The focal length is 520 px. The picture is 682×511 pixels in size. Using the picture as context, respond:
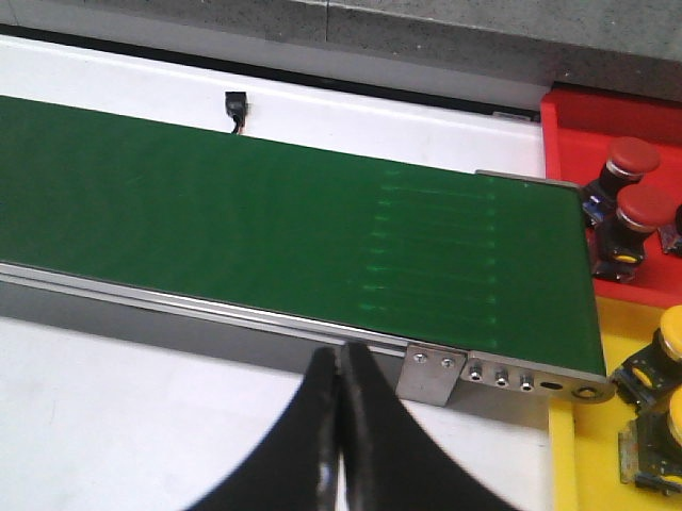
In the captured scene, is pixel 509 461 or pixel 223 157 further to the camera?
pixel 223 157

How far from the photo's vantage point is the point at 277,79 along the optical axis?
573 millimetres

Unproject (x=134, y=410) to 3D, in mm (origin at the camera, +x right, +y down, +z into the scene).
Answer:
(-128, 106, 335)

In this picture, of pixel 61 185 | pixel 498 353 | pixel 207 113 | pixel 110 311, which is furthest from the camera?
pixel 207 113

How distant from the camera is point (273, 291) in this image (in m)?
0.313

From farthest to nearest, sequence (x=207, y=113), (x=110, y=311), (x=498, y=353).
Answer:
1. (x=207, y=113)
2. (x=110, y=311)
3. (x=498, y=353)

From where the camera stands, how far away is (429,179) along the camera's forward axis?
381mm

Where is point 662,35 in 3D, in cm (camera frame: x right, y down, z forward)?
(29.4, -18.8, 47.9)

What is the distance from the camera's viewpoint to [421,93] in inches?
21.88

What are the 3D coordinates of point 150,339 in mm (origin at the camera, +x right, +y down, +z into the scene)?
(-127, 65, 358)

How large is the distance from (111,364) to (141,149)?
0.505ft

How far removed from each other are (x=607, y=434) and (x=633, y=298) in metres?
0.095

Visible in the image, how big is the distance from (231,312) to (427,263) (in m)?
0.125

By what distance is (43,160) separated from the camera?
0.377 meters

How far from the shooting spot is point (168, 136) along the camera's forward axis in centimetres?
39.7

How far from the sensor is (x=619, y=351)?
0.375 metres

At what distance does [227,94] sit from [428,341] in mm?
348

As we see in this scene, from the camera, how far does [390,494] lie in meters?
0.064

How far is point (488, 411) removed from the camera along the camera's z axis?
1.129 feet

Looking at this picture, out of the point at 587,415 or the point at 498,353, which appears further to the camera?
the point at 587,415

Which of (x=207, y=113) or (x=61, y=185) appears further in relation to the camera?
(x=207, y=113)

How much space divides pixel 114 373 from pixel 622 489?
32.6 centimetres

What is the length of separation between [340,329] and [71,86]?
425mm
